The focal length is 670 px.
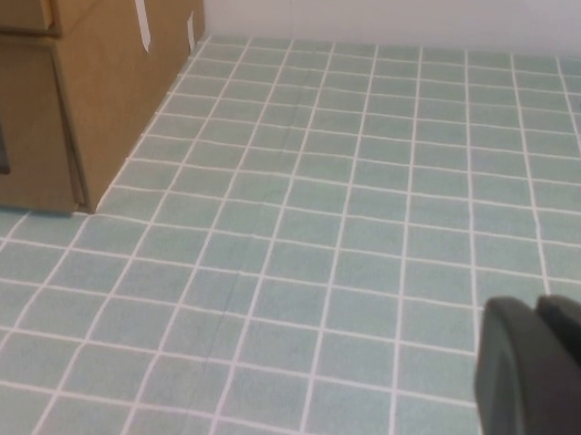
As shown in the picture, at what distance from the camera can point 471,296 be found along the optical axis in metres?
0.46

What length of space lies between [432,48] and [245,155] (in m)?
0.30

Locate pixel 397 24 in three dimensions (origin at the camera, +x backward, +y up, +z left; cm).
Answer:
(-76.3, 21.8, -12.1)

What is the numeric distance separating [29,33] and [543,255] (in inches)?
15.15

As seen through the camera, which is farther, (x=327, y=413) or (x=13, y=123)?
(x=13, y=123)

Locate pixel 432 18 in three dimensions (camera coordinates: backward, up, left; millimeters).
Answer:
(-753, 222, -157)

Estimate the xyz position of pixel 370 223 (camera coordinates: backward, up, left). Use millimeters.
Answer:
(-519, -4, -62)

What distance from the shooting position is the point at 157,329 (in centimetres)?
42.8

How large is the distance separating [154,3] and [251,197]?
8.10 inches

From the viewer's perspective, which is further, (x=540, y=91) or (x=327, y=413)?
(x=540, y=91)

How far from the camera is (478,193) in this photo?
1.817ft

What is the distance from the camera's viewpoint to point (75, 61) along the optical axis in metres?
0.46

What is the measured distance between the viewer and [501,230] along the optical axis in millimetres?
515

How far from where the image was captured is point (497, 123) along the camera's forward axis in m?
0.64

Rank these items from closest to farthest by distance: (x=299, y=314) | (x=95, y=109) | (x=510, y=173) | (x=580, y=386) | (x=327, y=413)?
(x=580, y=386), (x=327, y=413), (x=299, y=314), (x=95, y=109), (x=510, y=173)

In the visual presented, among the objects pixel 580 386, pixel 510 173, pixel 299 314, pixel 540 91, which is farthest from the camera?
pixel 540 91

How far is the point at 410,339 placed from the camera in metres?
0.43

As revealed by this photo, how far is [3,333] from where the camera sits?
422 millimetres

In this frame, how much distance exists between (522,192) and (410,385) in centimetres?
23.0

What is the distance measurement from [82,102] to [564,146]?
418 mm

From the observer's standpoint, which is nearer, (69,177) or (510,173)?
(69,177)

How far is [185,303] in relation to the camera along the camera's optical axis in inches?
17.59

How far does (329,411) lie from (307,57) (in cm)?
46.9
